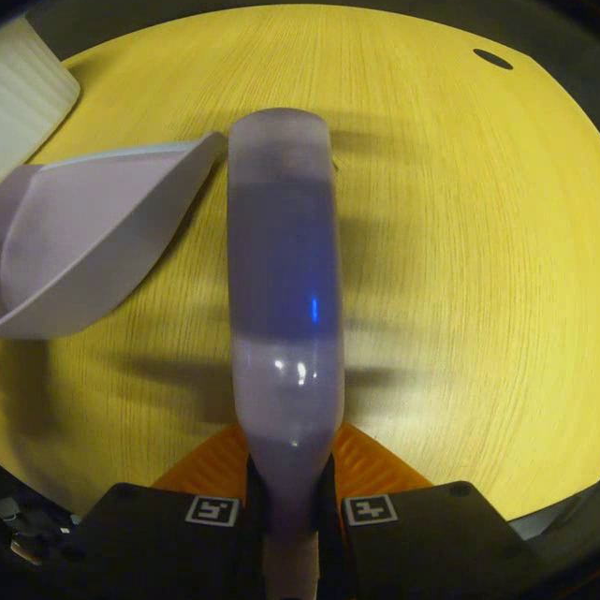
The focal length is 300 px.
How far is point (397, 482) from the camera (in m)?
0.079
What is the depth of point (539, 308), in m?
0.121
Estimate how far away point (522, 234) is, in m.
0.126
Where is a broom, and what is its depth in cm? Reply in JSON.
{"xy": [282, 275], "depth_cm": 9.5}
